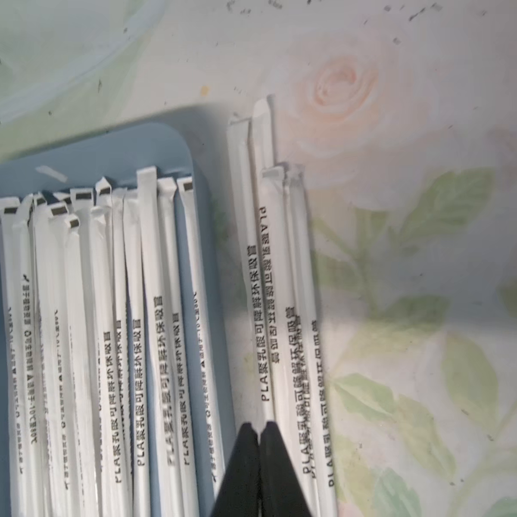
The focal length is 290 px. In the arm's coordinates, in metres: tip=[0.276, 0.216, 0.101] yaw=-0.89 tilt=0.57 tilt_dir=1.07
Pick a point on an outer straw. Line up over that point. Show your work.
Outer straw: at (185, 184)
Where the gripper would land: (282, 363)
Offset right in the image ~ -0.064 m
Offset up in the image ~ 0.106 m
Image right, in the arm's axes = (cos(yaw), sin(yaw)) = (cos(-0.89), sin(-0.89)) = (0.629, -0.777)
Image up, in the arm's axes = (-sin(yaw), cos(yaw)) = (0.777, 0.629)
Move = offset right * image right + offset up * image up = -0.064 * (0.629, -0.777) + 0.106 * (0.777, 0.629) = (0.042, 0.116) m
Target = tip + move = (0.276, 0.216) + (0.042, 0.116) = (0.318, 0.332) m
Distance to move = sqrt(0.042**2 + 0.116**2) = 0.123 m
Lined up already (within 0.02 m)? 0.123 >= 0.02, so no
